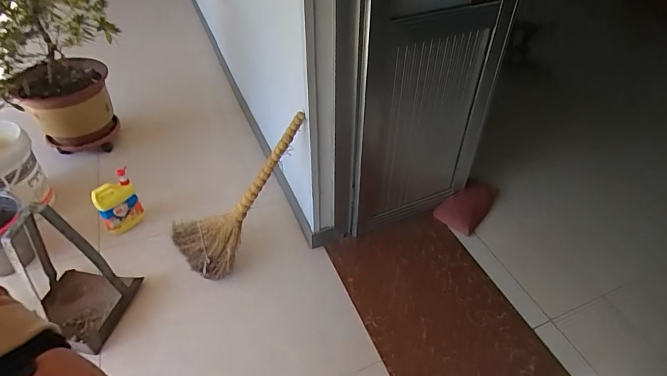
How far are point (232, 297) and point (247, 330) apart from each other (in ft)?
0.516

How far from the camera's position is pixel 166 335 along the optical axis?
1417 millimetres

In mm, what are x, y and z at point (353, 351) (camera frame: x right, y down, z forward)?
(66, 543, 1383)

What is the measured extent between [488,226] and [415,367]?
0.715 metres

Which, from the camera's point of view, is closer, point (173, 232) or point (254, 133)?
point (173, 232)

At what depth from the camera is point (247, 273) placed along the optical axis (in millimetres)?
1616

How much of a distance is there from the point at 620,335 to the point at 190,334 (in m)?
1.505

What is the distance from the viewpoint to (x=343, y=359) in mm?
1364

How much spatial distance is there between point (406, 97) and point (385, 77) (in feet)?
0.427

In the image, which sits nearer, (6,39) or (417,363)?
(417,363)

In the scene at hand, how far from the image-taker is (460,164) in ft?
5.911

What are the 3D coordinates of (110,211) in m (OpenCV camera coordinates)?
(-0.895, 0.095, 1.687)

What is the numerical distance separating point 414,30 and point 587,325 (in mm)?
1209

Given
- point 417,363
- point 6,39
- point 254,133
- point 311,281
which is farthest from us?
point 254,133

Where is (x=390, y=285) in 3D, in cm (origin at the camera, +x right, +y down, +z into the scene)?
(21.7, 36.7, 156.5)

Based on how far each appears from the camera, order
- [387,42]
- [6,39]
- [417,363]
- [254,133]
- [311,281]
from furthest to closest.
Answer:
[254,133]
[6,39]
[311,281]
[417,363]
[387,42]

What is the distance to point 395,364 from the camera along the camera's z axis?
4.474 feet

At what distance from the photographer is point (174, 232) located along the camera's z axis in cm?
175.2

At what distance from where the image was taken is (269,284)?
1.557 metres

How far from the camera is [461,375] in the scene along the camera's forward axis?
4.392 feet

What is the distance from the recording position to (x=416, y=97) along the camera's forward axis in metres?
1.481

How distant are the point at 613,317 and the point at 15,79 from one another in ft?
8.317

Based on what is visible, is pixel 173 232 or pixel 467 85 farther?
pixel 173 232
